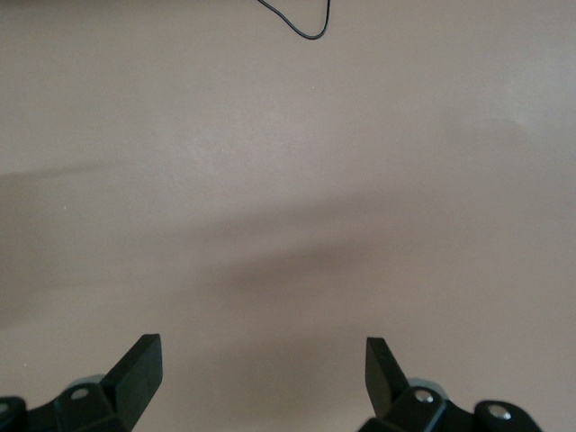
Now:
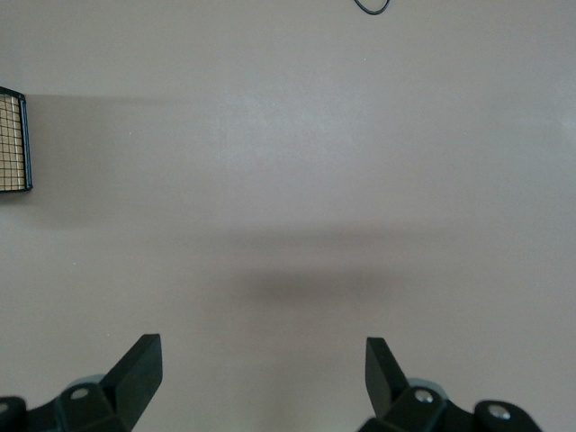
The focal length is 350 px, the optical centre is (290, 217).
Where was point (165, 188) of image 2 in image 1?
[118, 261]
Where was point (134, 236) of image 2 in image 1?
[92, 320]
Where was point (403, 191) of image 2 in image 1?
[376, 217]
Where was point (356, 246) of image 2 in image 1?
[338, 283]
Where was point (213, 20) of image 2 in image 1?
[139, 68]
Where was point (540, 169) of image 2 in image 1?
[506, 171]
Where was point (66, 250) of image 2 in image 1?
[13, 352]
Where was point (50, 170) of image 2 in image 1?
out of view
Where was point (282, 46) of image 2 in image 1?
[221, 86]
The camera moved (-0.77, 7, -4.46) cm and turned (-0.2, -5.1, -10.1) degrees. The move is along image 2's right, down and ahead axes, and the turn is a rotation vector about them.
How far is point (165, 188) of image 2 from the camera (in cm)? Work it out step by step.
Same point in image 1: (118, 261)
Lens distortion: small
Corrected for the turn = (118, 261) rotated by (0.2, 5.1, 10.1) degrees = (150, 231)
Parallax in y = 231 - 188 = 43 px
Pixels from centre = 231 - 217 = 14 px
Depth = (focal length * move down - pixels from centre * move ahead) / parallax = (350 * 7 - 14 * (-4.46)) / 43 = (2450 - (-62.44)) / 43 = 2512.44 / 43 = 58.4 cm
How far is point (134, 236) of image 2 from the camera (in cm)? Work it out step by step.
Same point in image 1: (92, 320)
Lens distortion: small
Corrected for the turn = (92, 320) rotated by (0.2, 5.1, 10.1) degrees = (117, 282)
Parallax in y = 282 - 236 = 46 px
Pixels from centre = 282 - 217 = 65 px
Depth = (focal length * move down - pixels from centre * move ahead) / parallax = (350 * 7 - 65 * (-4.46)) / 46 = (2450 - (-289.9)) / 46 = 2739.9 / 46 = 59.6 cm
